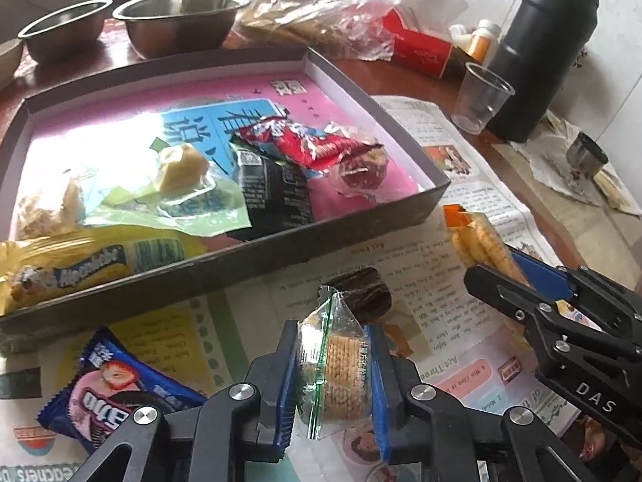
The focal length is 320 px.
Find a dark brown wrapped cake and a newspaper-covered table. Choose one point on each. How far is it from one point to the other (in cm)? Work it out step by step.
Dark brown wrapped cake: at (361, 289), depth ≈ 15.6 cm
Newspaper-covered table: at (452, 152), depth ≈ 30.7 cm
Difference across the image ≈ 16.1 cm
Depth difference = 30.7 - 15.6 = 15.1 cm
Distance = sqrt(difference across the image^2 + depth difference^2) = sqrt(16.1^2 + 15.1^2) = 22.1 cm
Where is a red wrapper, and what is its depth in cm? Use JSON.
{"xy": [309, 141], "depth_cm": 15.9}
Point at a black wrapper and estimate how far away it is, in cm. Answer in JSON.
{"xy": [272, 191], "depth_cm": 16.9}
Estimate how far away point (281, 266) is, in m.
0.18
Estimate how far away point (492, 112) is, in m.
0.33
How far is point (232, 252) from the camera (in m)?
0.13
